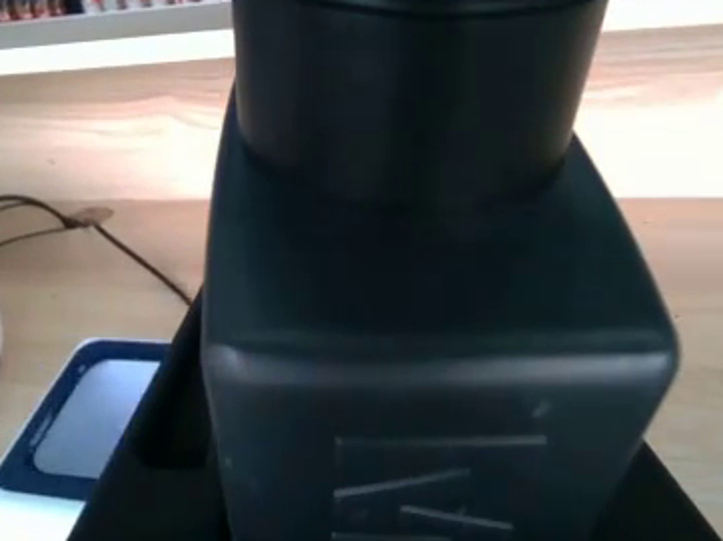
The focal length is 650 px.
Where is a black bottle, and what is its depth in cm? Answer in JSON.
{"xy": [442, 354], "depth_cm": 5.2}
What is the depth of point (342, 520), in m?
0.06
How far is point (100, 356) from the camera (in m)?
0.32
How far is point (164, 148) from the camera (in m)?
0.59
